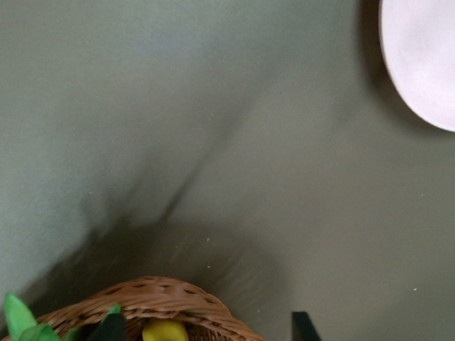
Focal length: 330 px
Query: Is the matte pink plate near (x=438, y=44) inside 20 cm of the manipulator's finger tips?
Result: Nope
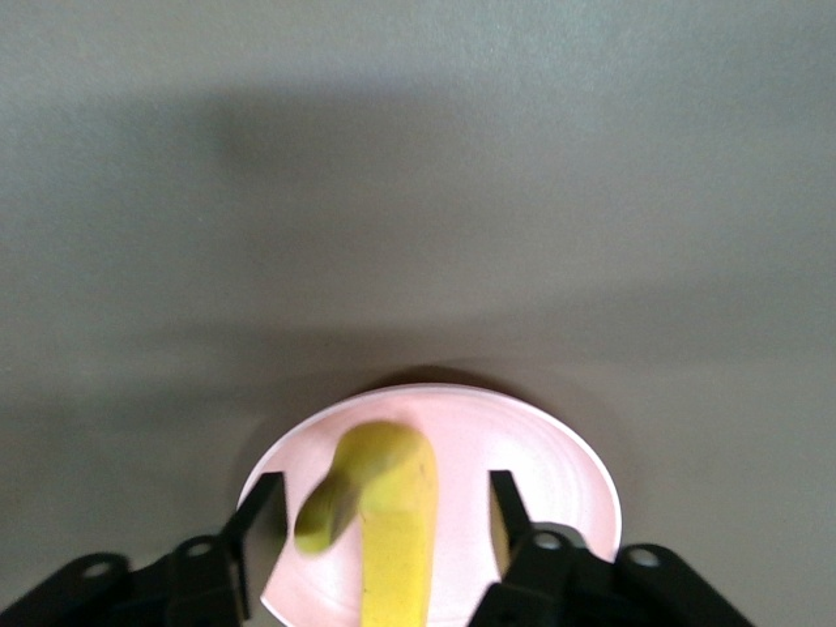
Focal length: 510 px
Query: Is the banana near (x=382, y=477) inside 0.9 cm of the manipulator's finger tips?
Result: Nope
